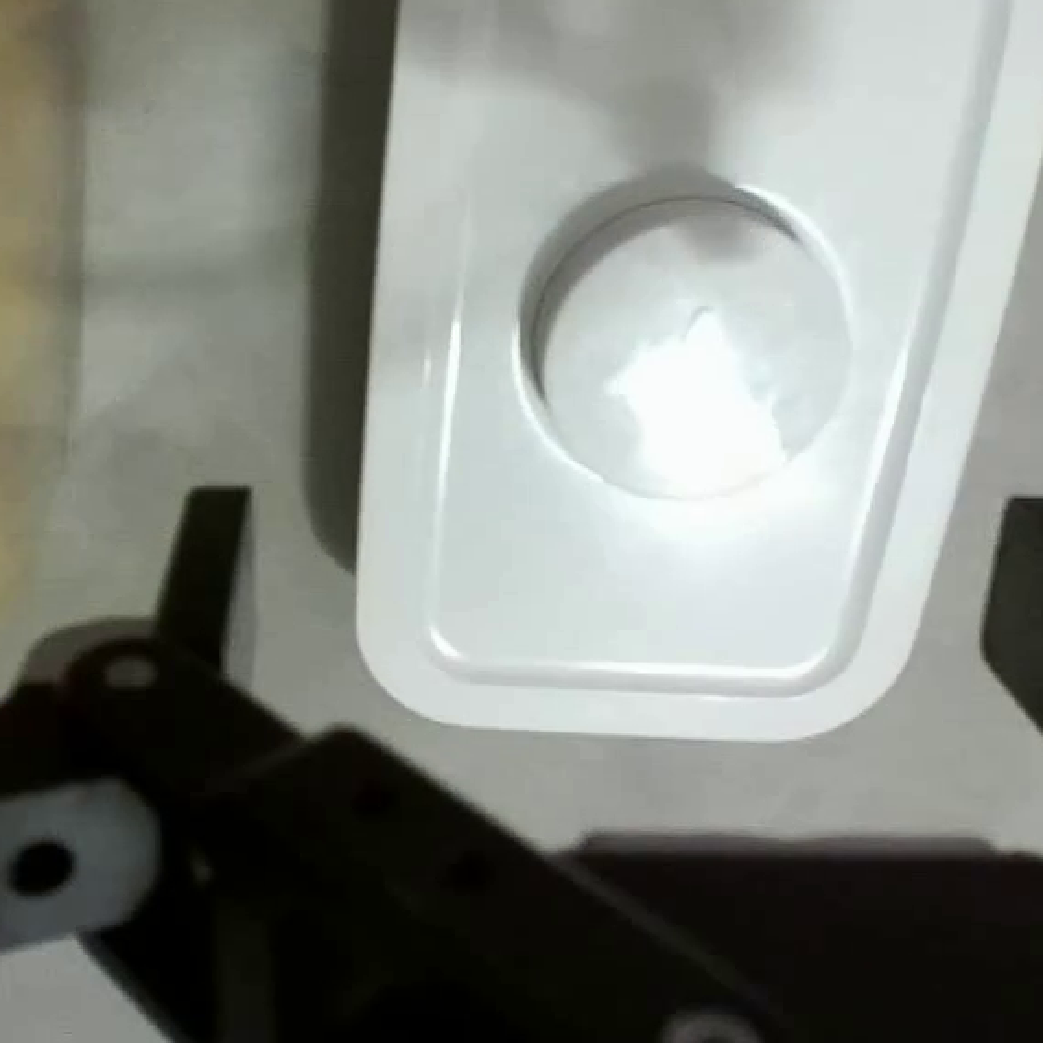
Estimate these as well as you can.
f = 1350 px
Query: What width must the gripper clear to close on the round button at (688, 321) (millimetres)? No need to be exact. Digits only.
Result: 54
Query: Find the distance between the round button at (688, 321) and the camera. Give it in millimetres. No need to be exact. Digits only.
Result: 233
